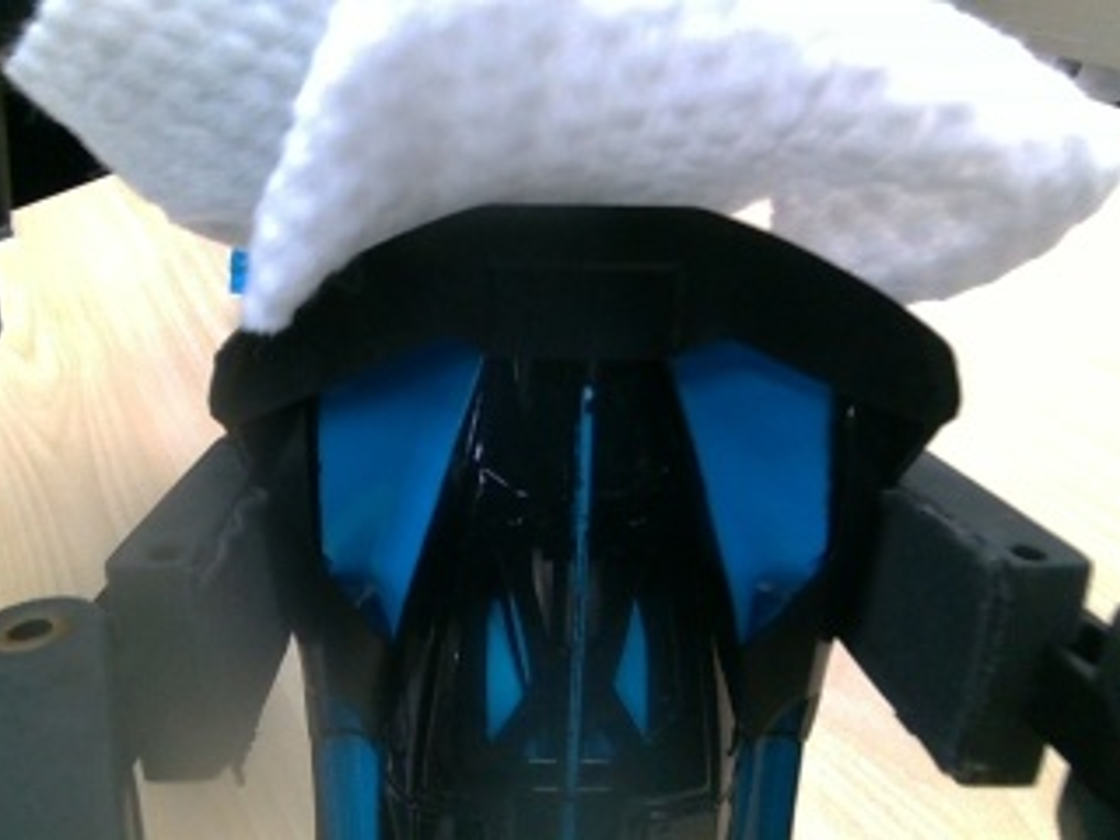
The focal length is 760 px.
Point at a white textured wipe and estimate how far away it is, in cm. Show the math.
Position in the image: (859, 113)
Endpoints: (113, 166), (1118, 166)
Size in the image = 1118 - 113 = 1005 px
Actual size ≈ 9.6 cm
Distance from the camera = focal length * actual size / size in the image = 760 * 9.6 / 1005 = 7.3 cm
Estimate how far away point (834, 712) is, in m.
0.199
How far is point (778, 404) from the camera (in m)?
0.072
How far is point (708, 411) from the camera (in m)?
0.072
